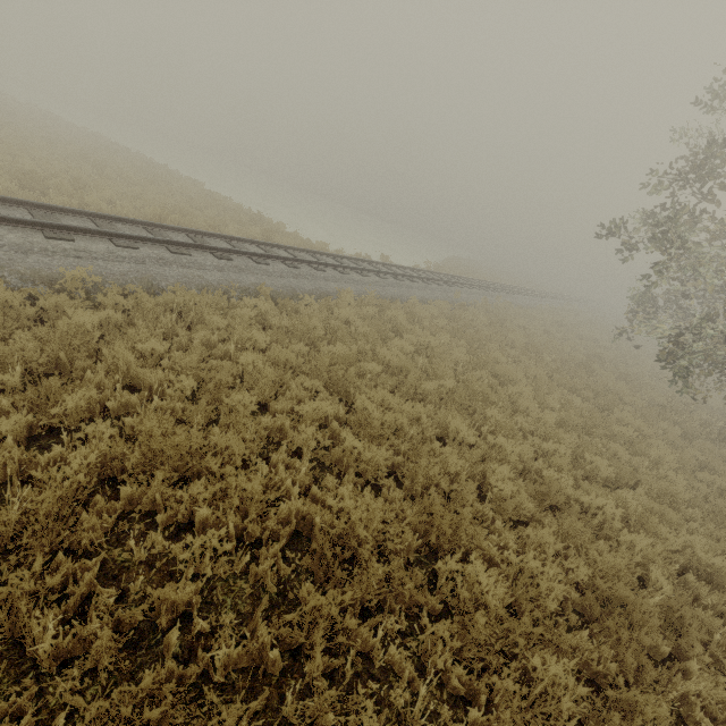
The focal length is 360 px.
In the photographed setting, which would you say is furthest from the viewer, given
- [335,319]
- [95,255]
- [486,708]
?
[335,319]

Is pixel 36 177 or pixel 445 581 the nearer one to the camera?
pixel 445 581

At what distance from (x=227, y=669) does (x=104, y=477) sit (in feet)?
7.92

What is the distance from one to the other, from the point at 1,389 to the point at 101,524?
2.68 meters

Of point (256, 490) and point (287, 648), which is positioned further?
point (256, 490)

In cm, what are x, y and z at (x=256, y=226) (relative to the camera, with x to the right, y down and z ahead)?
(-495, -638, 1694)

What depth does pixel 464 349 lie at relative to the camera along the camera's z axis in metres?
11.6

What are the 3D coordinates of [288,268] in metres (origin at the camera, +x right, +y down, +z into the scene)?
(-2.43, -3.10, 11.88)

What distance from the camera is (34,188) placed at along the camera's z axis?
450 inches

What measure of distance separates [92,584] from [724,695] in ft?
20.8

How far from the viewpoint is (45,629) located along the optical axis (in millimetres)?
2584

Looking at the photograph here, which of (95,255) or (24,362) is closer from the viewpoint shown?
(24,362)

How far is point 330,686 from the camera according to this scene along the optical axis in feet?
10.0

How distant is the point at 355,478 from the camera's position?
5051mm

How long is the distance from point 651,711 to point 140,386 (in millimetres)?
6873

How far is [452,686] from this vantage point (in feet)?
10.8

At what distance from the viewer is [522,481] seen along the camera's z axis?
6.72m

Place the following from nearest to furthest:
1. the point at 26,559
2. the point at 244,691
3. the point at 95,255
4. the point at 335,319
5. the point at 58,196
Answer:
the point at 244,691
the point at 26,559
the point at 95,255
the point at 335,319
the point at 58,196

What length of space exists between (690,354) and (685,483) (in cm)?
457

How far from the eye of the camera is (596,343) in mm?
21328
